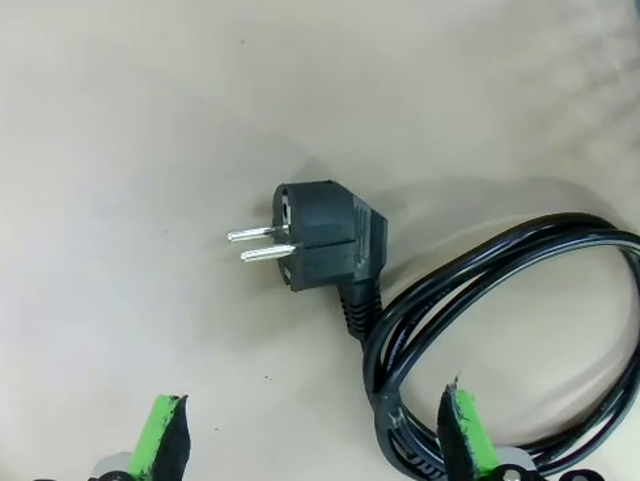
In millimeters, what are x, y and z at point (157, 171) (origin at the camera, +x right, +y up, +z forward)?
(-61, 27, 172)

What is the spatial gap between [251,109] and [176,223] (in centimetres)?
5.2

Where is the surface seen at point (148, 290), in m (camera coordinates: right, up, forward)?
(-0.069, -0.019, 0.183)

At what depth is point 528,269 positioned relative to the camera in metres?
0.193

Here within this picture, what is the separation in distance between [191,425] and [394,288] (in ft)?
0.361

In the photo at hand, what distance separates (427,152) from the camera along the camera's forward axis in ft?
0.583

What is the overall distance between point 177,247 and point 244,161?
0.138 ft

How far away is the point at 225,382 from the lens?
0.638 ft

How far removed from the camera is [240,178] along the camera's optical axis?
17.5 centimetres

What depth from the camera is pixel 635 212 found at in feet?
0.625

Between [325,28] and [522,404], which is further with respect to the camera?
[522,404]

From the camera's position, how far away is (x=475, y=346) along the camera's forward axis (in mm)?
200

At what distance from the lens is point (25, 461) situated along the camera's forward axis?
201 millimetres

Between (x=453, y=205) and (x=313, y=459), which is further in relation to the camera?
(x=313, y=459)

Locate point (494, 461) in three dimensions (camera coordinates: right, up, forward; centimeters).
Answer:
(4.0, -5.0, 9.6)

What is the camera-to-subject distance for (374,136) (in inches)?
6.88

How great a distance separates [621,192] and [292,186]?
0.151 meters

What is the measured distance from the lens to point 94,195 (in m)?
0.172

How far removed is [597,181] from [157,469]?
20.1 centimetres

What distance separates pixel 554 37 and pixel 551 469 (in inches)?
8.36

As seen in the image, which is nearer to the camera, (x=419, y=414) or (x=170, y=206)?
(x=170, y=206)
